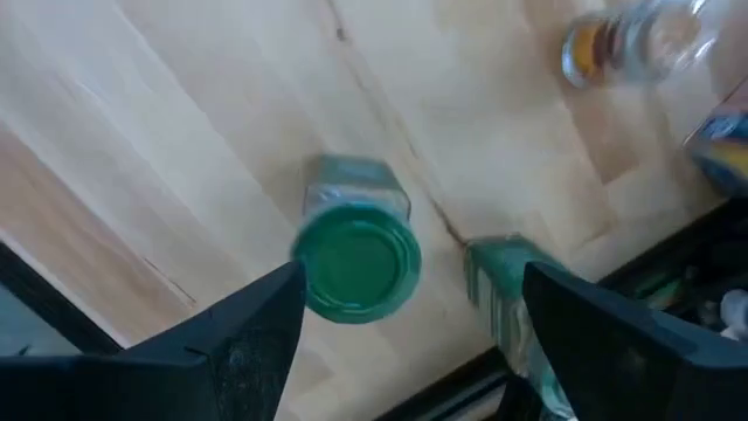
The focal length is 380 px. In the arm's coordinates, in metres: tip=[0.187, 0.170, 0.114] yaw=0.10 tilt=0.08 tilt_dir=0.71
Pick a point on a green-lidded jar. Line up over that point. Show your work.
Green-lidded jar: pixel (357, 250)
Going straight down, the gripper lands at: (408, 251)
Gap right in the picture ≈ -0.017 m
Gap up in the picture ≈ 0.001 m
Picture right, in the arm's axes = (cos(yaw), sin(yaw)) = (cos(0.10), sin(0.10)) = (0.995, 0.100)
Picture up, in the arm's axes = (-sin(yaw), cos(yaw)) = (-0.100, 0.995)
Move = gap right · picture right + gap up · picture up = -0.017 · (0.995, 0.100) + 0.001 · (-0.100, 0.995) = (-0.017, -0.001) m
Goal = tip + move = (0.187, 0.170) + (-0.017, -0.001) = (0.170, 0.169) m
Length of the move = √((-0.017)² + (-0.001)²) = 0.017 m
Lined up to begin with (within 0.02 m)? 0.017 < 0.02, so yes
